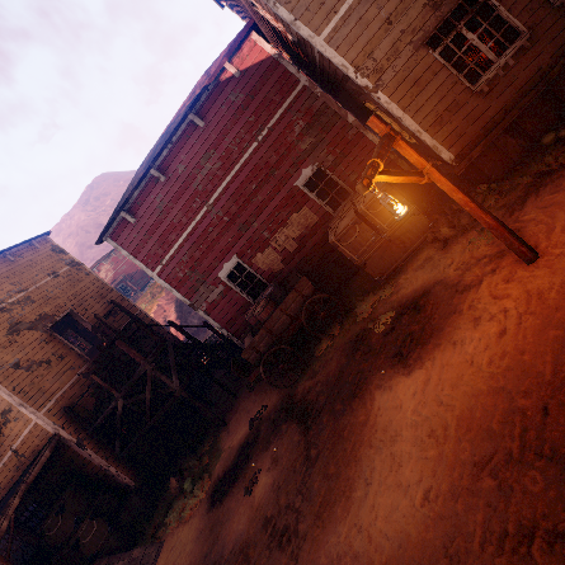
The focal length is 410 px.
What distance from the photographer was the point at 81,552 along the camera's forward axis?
12497 millimetres

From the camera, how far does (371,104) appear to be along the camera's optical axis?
10.5 m

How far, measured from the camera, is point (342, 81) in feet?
34.3

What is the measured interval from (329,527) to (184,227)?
9203mm

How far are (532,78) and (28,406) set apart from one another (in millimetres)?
16987

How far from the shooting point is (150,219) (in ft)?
42.5

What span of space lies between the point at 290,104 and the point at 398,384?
8035 mm

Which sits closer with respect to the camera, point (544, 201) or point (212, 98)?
point (544, 201)

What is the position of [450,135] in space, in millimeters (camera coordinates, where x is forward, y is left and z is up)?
(8504, -3590, 3184)

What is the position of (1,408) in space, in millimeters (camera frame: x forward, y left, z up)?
(13963, 9430, -4137)

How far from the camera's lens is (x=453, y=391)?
6175 mm

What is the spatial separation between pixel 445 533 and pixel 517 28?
872cm

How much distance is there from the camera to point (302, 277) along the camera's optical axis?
1115cm

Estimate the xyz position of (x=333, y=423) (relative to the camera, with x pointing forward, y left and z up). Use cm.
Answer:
(845, -99, -272)

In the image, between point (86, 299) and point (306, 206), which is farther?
point (86, 299)

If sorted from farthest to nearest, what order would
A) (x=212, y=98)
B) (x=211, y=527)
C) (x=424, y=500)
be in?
(x=212, y=98) → (x=211, y=527) → (x=424, y=500)

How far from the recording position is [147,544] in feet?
40.6

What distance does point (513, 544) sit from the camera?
168 inches

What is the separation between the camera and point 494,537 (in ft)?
14.6

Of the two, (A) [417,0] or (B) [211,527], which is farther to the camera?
(B) [211,527]

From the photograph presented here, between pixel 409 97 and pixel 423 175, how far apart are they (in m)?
3.26

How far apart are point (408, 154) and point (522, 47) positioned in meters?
4.35

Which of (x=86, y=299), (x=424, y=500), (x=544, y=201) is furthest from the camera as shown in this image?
(x=86, y=299)
